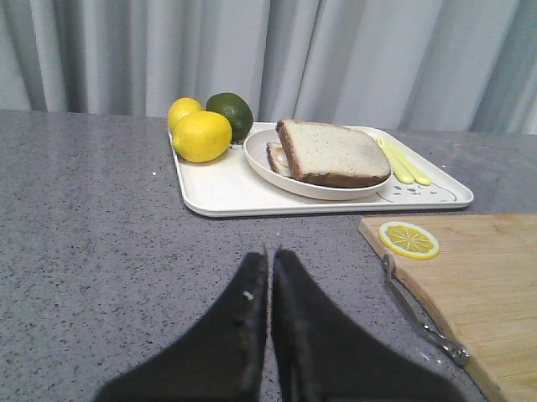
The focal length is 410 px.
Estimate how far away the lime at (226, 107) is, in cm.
56.1
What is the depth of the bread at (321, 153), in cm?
52.2
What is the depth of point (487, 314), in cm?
32.7
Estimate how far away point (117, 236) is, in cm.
37.2
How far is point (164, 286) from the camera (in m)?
0.324
